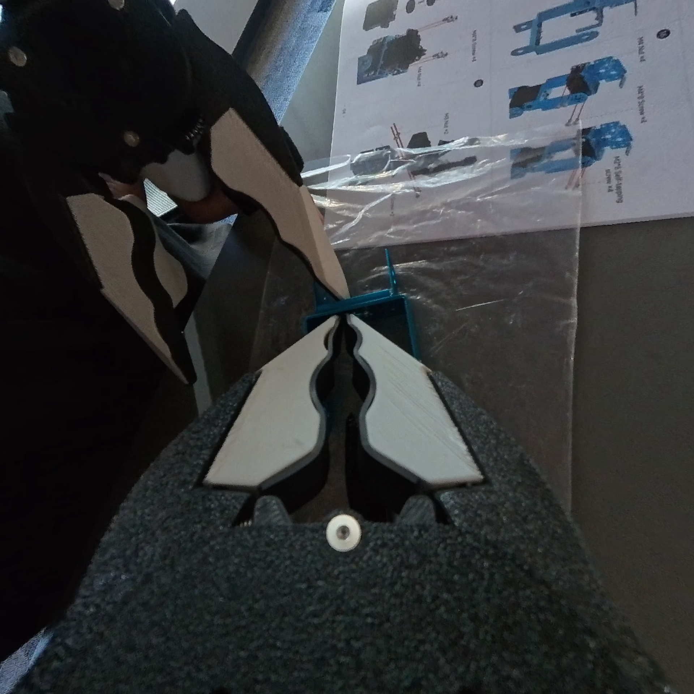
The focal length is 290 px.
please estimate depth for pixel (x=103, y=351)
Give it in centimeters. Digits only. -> 19.6
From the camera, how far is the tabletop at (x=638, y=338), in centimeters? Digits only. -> 12.9
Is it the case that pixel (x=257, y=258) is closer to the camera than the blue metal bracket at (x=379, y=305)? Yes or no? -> no
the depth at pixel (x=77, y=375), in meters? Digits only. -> 0.184
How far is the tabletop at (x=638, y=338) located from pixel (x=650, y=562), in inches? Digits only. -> 3.6
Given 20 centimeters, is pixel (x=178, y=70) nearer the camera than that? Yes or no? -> yes
